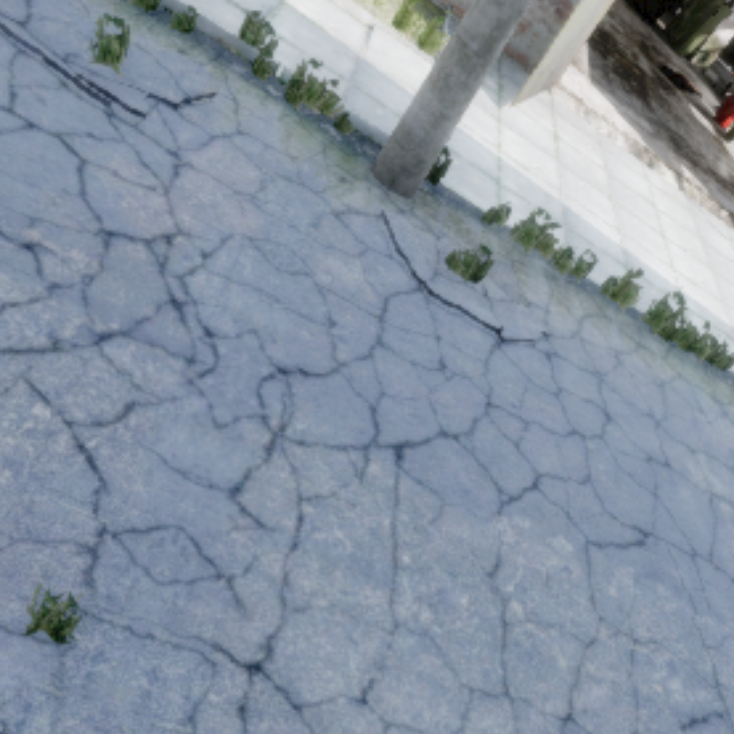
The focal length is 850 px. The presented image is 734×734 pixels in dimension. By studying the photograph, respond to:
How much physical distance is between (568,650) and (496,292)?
4.07 metres

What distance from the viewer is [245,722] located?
3.95 meters

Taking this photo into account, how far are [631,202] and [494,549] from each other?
878 cm

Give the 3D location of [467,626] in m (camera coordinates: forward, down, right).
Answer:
(5.04, 1.61, 0.63)

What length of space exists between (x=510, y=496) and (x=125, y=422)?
2.74 m

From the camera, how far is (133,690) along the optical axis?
384cm

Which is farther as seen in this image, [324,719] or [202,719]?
[324,719]

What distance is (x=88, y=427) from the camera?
4.83m

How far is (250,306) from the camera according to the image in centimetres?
630

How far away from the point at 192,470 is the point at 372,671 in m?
1.51

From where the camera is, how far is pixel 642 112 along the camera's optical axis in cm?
1707

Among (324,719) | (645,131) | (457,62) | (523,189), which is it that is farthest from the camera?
(645,131)

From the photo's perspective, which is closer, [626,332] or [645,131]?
[626,332]

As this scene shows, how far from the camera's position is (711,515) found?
7519mm

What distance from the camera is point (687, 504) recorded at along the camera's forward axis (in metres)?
7.43

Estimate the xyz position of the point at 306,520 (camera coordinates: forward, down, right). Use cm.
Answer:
(506, 93, -34)

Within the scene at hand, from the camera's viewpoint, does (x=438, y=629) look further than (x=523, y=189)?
No

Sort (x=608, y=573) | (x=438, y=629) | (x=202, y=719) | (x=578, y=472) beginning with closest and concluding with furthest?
(x=202, y=719) → (x=438, y=629) → (x=608, y=573) → (x=578, y=472)

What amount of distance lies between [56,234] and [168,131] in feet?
6.27

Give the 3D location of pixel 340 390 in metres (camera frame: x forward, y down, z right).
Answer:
(6.11, 0.20, -0.15)

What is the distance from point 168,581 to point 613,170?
36.9 ft

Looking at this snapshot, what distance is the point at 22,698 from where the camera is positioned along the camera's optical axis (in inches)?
142

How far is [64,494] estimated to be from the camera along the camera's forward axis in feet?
14.6
